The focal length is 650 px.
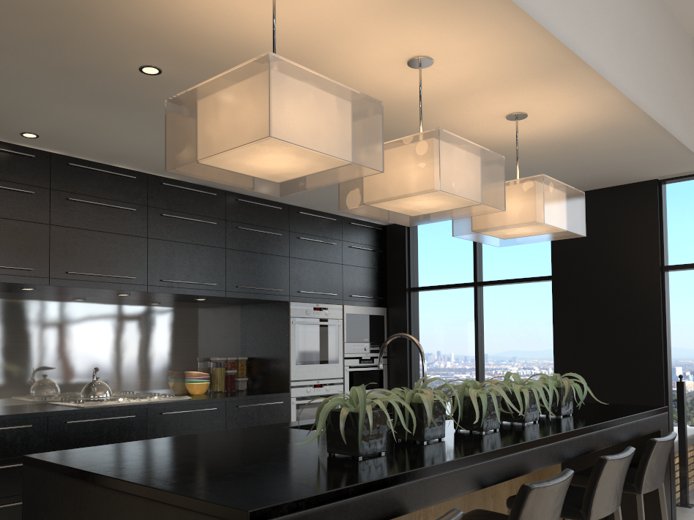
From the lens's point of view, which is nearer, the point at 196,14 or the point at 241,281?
the point at 196,14

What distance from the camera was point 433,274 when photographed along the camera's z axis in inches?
261

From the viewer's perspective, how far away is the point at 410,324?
6692mm

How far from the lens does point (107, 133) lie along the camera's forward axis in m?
3.99

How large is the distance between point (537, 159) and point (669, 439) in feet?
7.11

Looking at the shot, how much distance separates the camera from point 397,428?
240 centimetres

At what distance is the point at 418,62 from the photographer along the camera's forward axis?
3067 millimetres

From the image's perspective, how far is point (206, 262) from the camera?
202 inches

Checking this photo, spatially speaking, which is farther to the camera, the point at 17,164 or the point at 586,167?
the point at 586,167

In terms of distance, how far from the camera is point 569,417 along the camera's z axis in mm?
3146

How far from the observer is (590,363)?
17.6ft

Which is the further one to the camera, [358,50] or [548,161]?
[548,161]

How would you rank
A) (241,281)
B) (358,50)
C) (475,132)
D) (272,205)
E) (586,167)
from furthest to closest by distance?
(272,205)
(241,281)
(586,167)
(475,132)
(358,50)

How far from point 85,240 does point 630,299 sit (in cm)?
417

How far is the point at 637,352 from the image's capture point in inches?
202

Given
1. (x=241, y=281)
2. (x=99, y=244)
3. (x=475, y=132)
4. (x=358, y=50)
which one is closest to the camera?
(x=358, y=50)

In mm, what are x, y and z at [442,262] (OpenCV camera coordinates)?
(966, 26, 6574)

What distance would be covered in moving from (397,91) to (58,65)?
1624 millimetres

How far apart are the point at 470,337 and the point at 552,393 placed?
10.5 ft

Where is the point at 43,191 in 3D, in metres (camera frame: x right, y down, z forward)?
(-1.97, -0.44, 4.24)

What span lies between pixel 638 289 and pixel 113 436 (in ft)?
13.6

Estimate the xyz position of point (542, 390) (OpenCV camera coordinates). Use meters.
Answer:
(0.88, 0.59, 2.89)

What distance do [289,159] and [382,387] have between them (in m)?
4.74
